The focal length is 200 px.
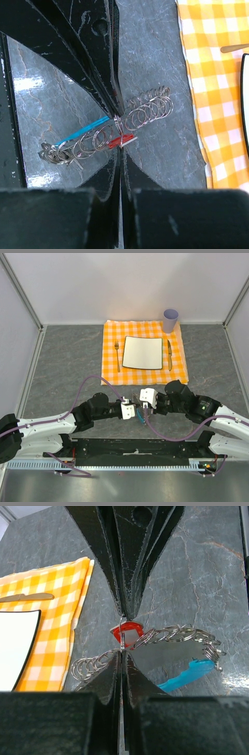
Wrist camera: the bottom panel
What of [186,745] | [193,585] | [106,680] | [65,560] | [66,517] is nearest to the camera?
[186,745]

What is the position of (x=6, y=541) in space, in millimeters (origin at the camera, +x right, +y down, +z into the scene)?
(-386, -291, 659)

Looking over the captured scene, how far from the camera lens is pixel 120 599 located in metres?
0.129

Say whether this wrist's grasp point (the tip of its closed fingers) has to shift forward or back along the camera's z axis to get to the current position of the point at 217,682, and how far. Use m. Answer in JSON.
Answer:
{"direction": "forward", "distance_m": 0.099}

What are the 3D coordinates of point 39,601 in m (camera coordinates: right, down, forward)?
(-0.189, -0.064, 0.449)

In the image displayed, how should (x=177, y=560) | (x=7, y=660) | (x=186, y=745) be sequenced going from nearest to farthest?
1. (x=186, y=745)
2. (x=177, y=560)
3. (x=7, y=660)

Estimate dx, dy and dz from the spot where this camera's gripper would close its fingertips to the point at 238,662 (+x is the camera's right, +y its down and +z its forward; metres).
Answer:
(0.142, 0.021, 0.099)

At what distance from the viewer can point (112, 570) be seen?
0.360ft

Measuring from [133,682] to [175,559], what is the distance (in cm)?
31.3

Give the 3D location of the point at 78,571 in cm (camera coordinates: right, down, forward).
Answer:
(-9.6, -12.5, 42.6)

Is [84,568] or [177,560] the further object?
[84,568]

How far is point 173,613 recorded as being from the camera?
312 millimetres

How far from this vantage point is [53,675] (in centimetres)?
34.4

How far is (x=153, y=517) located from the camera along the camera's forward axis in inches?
3.13

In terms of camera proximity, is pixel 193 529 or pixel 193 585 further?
pixel 193 529

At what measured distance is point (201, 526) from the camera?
0.361m

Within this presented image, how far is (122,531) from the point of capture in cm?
8.8

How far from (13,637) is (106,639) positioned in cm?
20.7

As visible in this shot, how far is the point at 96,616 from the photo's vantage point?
369 millimetres

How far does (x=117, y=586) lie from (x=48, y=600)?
0.360m

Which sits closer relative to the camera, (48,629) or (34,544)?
(48,629)

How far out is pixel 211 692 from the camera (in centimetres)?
24.7

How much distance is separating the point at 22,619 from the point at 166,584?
0.297 metres

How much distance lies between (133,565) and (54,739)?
8.9cm

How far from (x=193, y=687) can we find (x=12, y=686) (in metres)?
0.301

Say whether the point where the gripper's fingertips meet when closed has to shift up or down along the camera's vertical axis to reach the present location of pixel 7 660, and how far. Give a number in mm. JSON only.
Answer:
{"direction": "down", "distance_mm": 40}

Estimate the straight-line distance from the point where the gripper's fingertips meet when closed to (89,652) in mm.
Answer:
202
